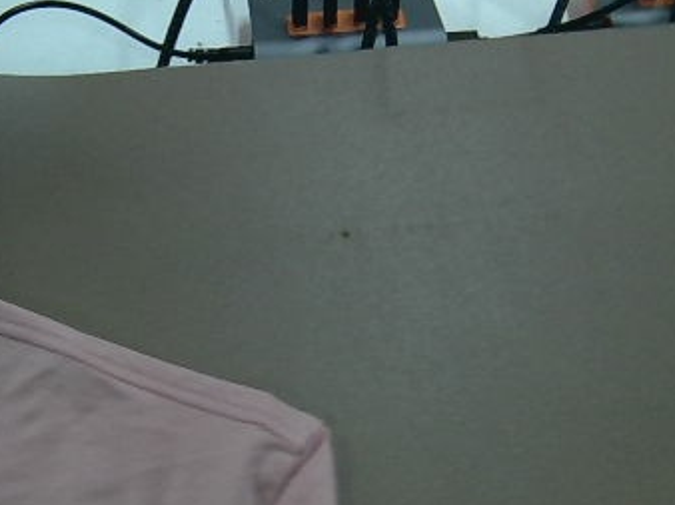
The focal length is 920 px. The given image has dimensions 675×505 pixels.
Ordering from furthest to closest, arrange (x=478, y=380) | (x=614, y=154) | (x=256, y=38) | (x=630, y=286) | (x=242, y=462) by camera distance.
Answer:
(x=256, y=38), (x=614, y=154), (x=630, y=286), (x=478, y=380), (x=242, y=462)

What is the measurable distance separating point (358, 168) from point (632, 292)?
10.6 cm

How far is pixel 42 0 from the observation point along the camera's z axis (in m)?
0.497

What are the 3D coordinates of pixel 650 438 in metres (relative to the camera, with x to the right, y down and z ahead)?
(0.102, 0.061, 0.311)

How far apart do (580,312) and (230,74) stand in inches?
6.15

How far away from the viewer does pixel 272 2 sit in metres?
0.475

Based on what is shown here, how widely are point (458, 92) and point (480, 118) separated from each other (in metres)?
0.014

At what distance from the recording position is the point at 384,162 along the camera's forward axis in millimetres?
349

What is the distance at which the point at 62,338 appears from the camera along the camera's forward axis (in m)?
0.306

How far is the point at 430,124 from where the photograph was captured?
358 millimetres

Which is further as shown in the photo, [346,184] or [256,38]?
[256,38]

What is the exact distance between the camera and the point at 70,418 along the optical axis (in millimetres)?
295

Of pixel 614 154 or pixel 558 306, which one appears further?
pixel 614 154

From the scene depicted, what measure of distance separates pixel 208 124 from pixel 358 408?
0.400ft

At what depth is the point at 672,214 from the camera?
1.146 feet

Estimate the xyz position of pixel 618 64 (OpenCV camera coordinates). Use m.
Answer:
(0.107, -0.071, 0.377)

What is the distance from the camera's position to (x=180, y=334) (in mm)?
312

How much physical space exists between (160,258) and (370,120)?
0.096m

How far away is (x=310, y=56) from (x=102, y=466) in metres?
0.176

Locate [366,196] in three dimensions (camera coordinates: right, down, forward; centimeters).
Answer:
(1.0, -2.0, 34.2)

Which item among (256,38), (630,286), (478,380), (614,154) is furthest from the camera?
(256,38)

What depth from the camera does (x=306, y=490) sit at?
291 millimetres

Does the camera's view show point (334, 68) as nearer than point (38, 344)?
No
